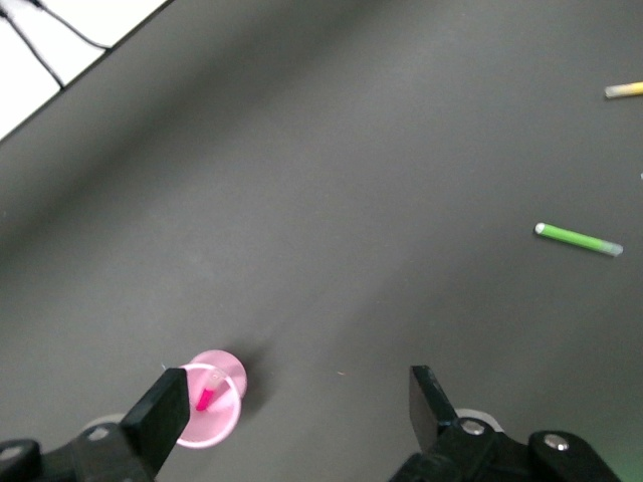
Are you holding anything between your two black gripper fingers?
No, nothing is between them.
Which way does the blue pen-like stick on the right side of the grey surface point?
It's green, not blue, and lies roughly left to right.
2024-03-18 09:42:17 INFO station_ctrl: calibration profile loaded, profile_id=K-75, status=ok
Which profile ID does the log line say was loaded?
K-75
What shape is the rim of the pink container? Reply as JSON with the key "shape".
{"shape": "round"}
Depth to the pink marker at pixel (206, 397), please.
The pink marker at pixel (206, 397) appears at a camera distance of 48.7 centimetres.
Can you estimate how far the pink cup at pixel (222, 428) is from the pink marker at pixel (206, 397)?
From the pink marker at pixel (206, 397) to the pink cup at pixel (222, 428) it is 6.5 centimetres.
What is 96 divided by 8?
12
